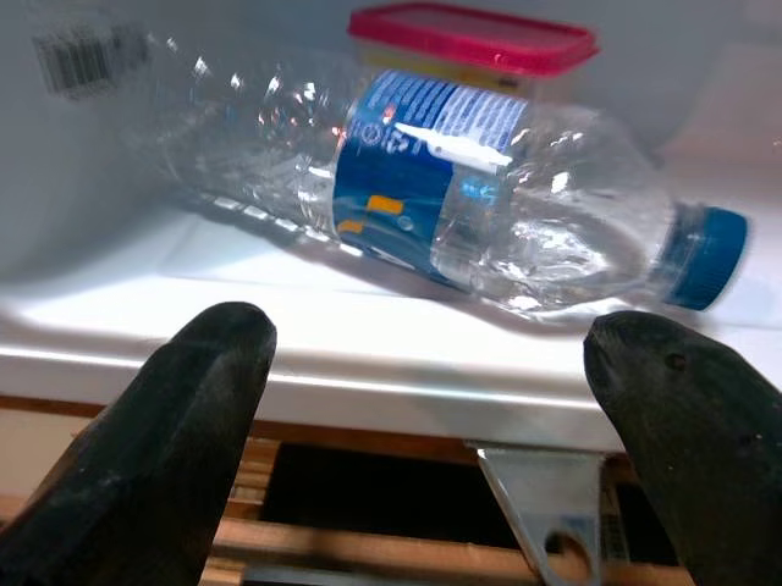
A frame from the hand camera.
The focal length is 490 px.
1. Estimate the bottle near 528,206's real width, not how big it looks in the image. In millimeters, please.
58 mm
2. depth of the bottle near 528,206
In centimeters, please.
13.7 cm
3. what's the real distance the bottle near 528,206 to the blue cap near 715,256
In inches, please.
1.9 in
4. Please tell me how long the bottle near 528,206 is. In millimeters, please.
195 mm
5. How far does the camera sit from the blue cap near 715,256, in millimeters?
125 mm
